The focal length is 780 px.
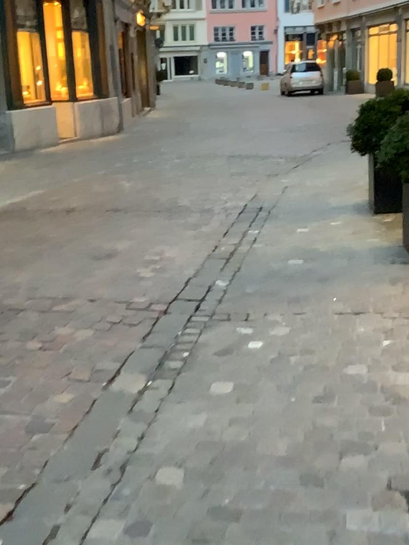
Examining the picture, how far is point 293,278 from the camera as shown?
4.75 metres

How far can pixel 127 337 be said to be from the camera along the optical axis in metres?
3.86

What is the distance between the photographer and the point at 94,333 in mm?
3899

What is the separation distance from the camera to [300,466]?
256cm

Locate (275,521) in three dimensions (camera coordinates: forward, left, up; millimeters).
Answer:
(2274, -203, -714)

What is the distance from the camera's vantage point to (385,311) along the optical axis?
4030 mm

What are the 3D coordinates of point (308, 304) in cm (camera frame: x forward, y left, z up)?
(425, -56, -17)

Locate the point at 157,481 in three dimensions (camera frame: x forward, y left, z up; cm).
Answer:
(253, 15, -67)

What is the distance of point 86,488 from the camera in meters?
2.51

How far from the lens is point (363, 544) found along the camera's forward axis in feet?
7.02

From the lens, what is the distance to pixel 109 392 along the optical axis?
3.22 meters

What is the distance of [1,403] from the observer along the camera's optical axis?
10.2 ft
